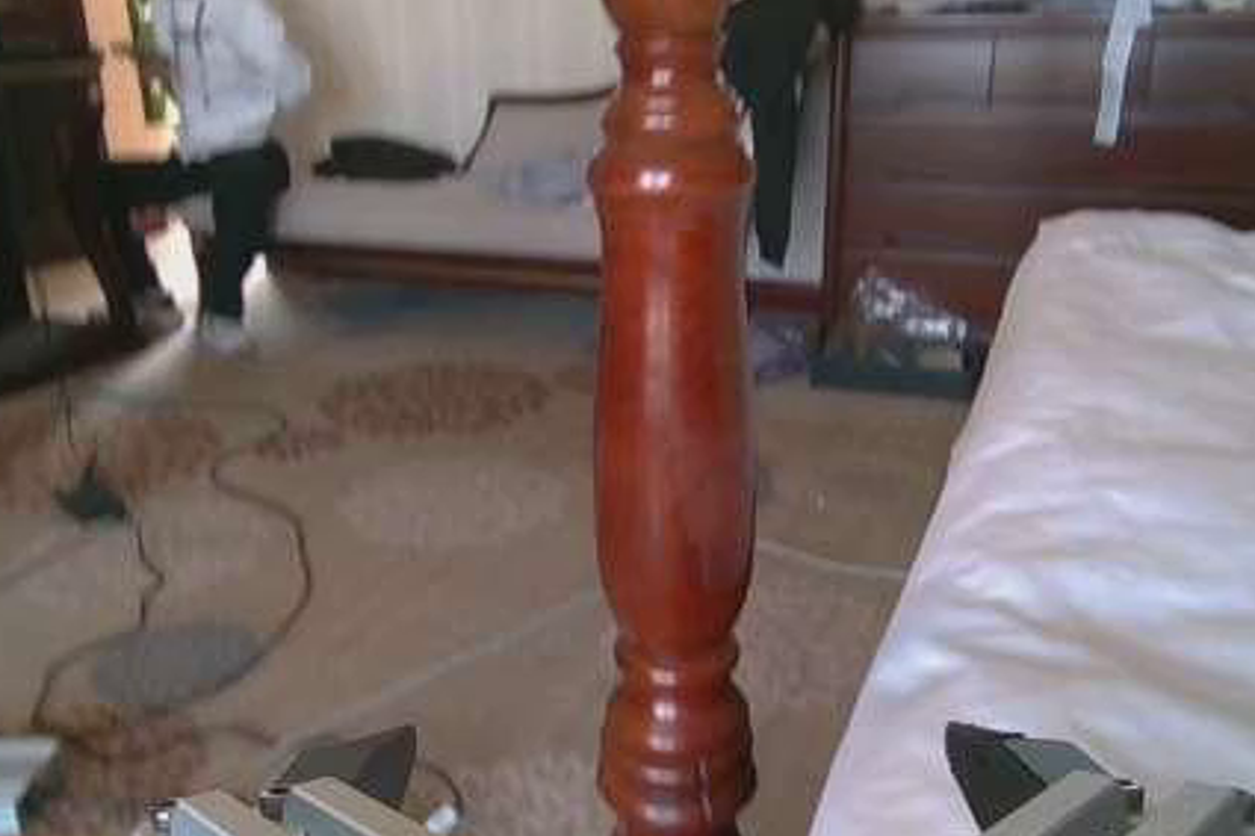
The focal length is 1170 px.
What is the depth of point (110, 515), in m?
2.264
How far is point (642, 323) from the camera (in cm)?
63.1
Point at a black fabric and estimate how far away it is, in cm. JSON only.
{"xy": [364, 158], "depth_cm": 381.5}
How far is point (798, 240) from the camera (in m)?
3.294
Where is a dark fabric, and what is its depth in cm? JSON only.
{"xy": [772, 25], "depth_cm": 270.6}
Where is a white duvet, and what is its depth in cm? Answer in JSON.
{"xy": [1250, 497], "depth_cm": 68.4}
